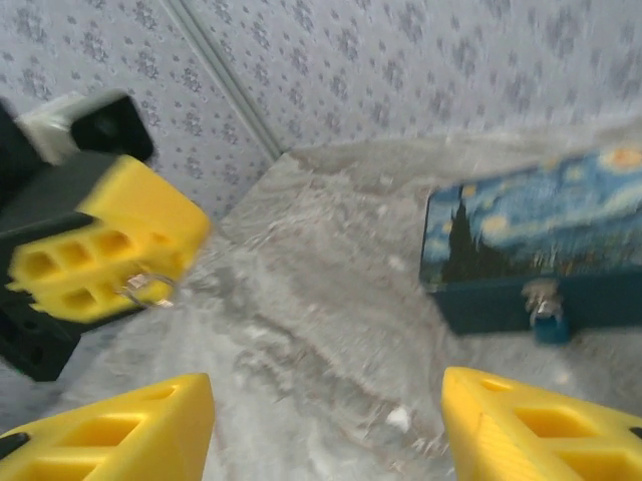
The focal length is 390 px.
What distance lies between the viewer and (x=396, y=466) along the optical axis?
0.985 ft

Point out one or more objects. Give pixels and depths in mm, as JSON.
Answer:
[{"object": "tiny blue padlock", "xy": [547, 319], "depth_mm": 292}, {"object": "starry-night box", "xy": [542, 246], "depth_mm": 286}]

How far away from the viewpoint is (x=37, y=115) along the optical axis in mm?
187

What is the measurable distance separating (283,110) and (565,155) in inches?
21.69

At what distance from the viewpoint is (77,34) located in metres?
0.640

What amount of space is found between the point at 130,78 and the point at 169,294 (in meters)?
0.693

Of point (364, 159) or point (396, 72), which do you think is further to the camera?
point (364, 159)

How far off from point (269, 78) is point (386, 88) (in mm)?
262

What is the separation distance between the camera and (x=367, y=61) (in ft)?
2.026

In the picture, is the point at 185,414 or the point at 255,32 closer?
the point at 185,414

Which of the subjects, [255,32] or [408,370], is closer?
[408,370]

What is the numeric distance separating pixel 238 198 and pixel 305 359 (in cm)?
53.8

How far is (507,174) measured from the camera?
1.171ft

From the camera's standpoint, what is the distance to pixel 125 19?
2.258 ft

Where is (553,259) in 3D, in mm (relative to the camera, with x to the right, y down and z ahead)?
(163, 13, 274)

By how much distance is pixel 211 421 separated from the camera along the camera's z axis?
0.309 ft

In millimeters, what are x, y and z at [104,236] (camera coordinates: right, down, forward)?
(-73, -1, 131)

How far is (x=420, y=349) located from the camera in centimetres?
36.2
